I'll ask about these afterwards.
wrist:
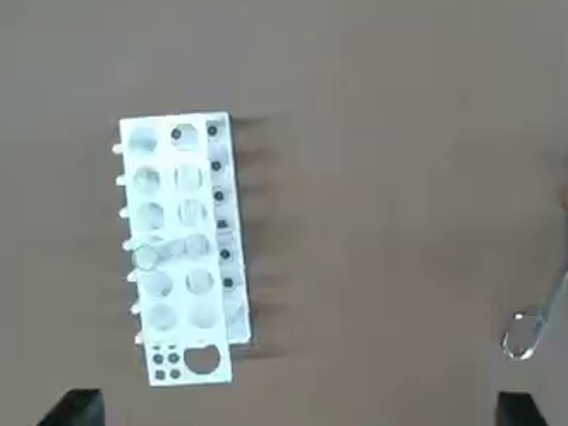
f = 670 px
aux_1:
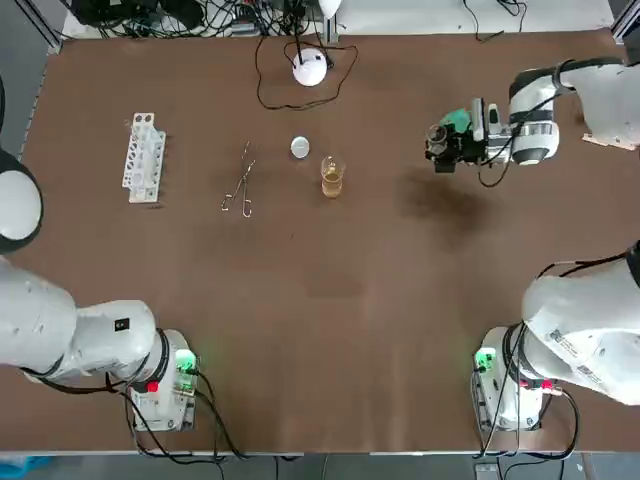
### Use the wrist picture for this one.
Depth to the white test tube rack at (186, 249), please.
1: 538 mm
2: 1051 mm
1

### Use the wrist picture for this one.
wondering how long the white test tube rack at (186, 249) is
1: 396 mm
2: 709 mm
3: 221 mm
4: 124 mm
3

